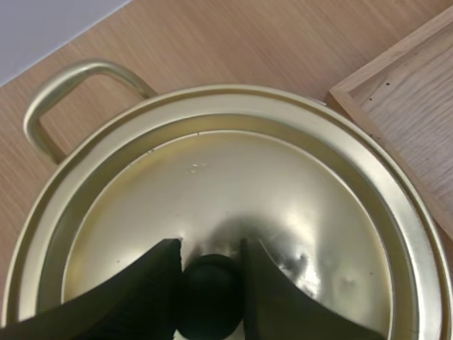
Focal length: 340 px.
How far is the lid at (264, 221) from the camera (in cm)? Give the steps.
Physical size ~ 16.0 cm
Edges: (41, 193), (439, 243)
Size in the image = sqrt((439 - 41)**2 + (243 - 193)**2) = 401 px
Depth = focal length * physical size / size in the image = 340 * 16.0 / 401 = 13.6 cm
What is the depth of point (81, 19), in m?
0.24
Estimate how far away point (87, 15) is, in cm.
24.1
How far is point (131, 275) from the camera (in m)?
0.09
